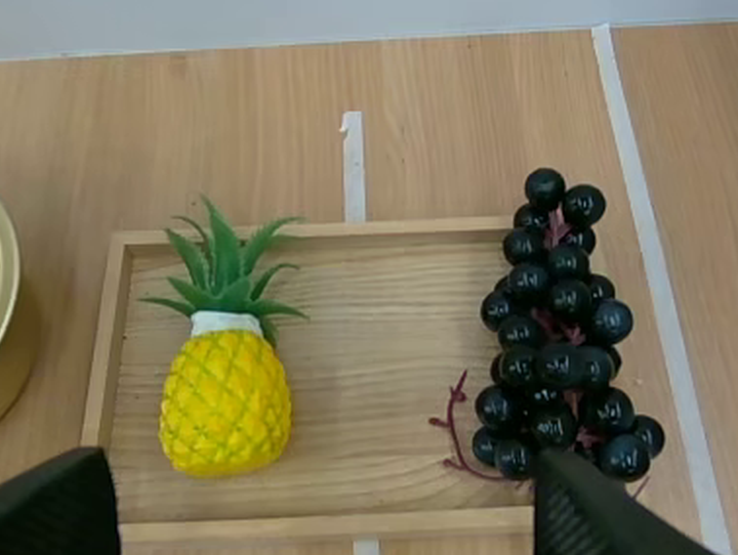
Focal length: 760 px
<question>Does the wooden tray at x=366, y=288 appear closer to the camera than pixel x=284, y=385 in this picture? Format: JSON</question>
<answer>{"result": false}</answer>
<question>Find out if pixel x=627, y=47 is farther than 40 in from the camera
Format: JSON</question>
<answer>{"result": false}</answer>
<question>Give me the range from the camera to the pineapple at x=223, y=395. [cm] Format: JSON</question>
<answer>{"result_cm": 32.3}</answer>
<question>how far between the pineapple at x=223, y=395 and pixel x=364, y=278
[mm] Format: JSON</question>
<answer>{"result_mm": 114}</answer>
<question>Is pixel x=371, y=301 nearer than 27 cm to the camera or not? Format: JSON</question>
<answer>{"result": false}</answer>
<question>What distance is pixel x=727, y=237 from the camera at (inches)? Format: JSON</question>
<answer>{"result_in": 16.2}</answer>
